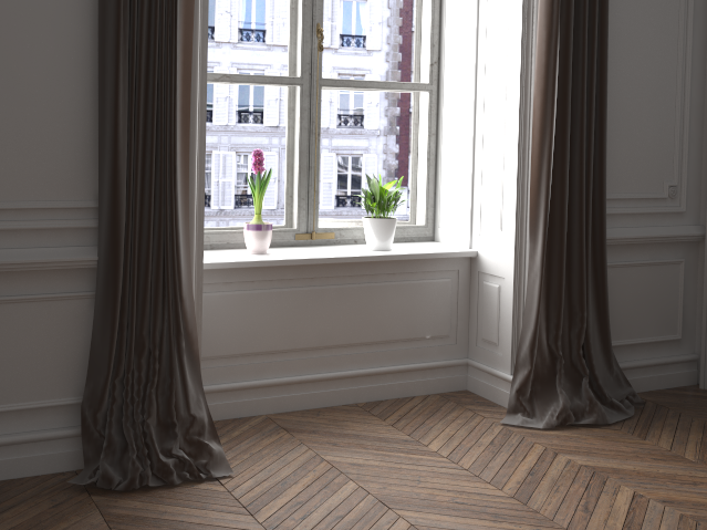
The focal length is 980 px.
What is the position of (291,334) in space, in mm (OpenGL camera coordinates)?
(-276, -306, -4426)

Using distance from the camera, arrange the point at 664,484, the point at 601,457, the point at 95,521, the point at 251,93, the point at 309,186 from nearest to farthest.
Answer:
the point at 95,521
the point at 664,484
the point at 601,457
the point at 309,186
the point at 251,93

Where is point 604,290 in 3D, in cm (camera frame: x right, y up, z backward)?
(117, -12, -457)

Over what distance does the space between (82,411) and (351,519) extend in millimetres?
1058

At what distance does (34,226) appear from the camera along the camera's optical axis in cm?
351

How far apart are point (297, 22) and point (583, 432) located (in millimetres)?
2316

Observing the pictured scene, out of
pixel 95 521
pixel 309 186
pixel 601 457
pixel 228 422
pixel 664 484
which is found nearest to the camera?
pixel 95 521

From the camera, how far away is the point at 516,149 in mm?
4430

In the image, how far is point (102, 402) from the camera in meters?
3.58

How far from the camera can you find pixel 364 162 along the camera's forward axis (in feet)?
25.8

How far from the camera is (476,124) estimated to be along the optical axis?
185 inches

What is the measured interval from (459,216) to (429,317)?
0.53 m

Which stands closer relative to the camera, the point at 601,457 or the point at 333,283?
the point at 601,457

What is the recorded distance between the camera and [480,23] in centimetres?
463

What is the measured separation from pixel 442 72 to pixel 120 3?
199cm

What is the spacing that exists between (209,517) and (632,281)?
98.6 inches

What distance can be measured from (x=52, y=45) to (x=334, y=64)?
4394mm

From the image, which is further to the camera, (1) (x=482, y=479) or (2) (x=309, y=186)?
(2) (x=309, y=186)

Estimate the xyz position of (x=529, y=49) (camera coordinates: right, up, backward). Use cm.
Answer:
(80, 98, -435)

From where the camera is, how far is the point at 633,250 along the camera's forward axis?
4.82 m

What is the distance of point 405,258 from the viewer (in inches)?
180

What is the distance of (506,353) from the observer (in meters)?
4.59

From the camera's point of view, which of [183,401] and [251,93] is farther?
[251,93]
